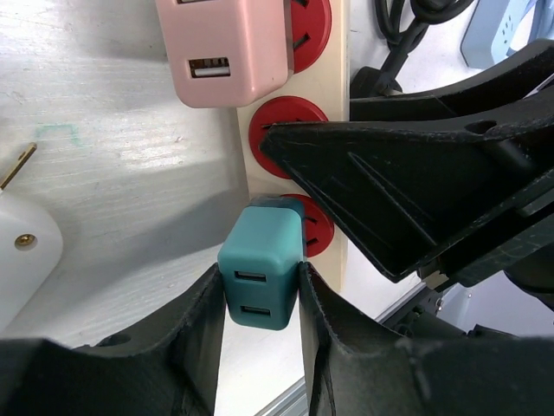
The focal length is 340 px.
Q1. Looking at the teal plug @ (260, 256), how wide is it?
A1. Around 3.1 cm across.

Q2. Tell me how far it is between the beige power strip @ (322, 84) and the light blue power strip @ (497, 17).
A2. I get 26.1 cm.

Q3. The teal plug @ (260, 256), length end to end?
A3. Roughly 5.6 cm.

